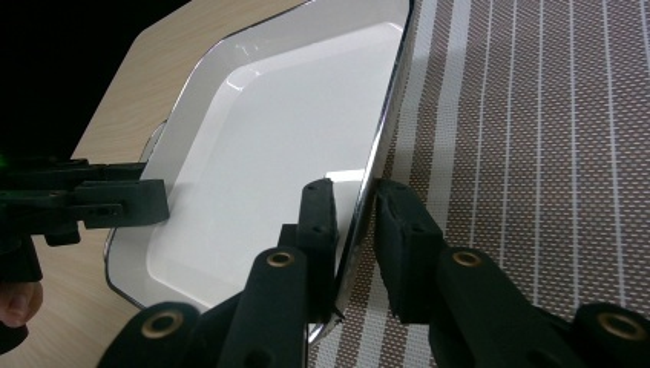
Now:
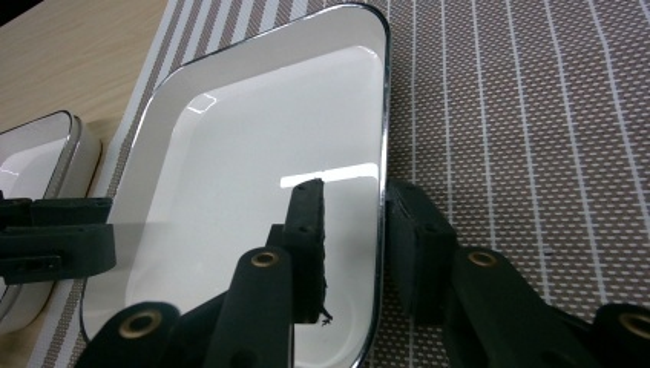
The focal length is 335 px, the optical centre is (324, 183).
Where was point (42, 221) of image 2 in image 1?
moved
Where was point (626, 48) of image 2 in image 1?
out of view
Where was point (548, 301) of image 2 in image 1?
on the gripper
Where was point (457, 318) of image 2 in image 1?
on the gripper
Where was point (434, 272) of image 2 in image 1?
on the gripper
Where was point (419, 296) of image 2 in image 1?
on the gripper
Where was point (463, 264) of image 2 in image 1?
on the gripper
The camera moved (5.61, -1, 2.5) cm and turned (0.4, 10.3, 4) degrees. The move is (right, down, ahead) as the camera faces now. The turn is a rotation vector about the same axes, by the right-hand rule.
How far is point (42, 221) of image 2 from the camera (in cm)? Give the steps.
Match in image 1: it moved, so can't triangulate
Depth ~ 16.9 cm
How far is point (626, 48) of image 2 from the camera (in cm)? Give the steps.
Match in image 1: out of view, so can't triangulate
Depth ~ 11.1 cm
